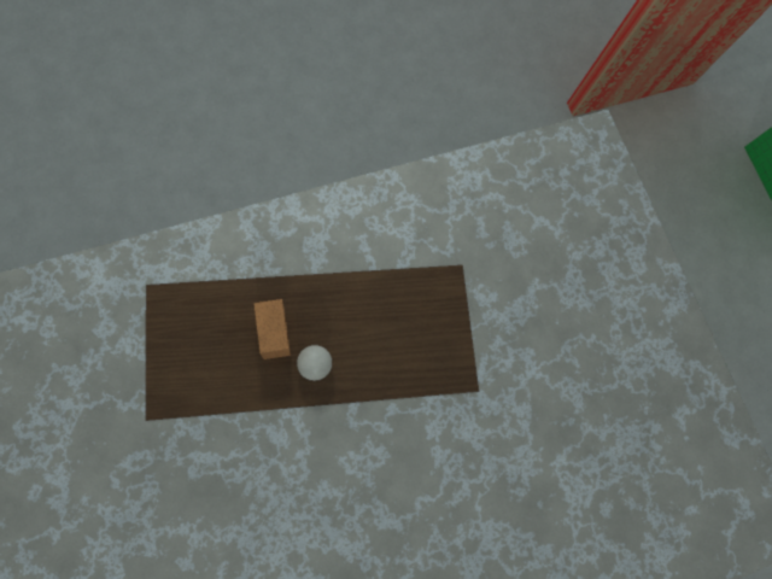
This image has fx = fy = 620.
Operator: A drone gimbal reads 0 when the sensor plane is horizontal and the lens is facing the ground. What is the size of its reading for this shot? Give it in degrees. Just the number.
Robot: 16
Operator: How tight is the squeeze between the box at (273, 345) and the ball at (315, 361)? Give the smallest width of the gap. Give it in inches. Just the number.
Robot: 0.6
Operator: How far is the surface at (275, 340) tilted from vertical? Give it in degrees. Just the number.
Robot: 90
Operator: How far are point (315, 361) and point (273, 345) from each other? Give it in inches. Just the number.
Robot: 2.8
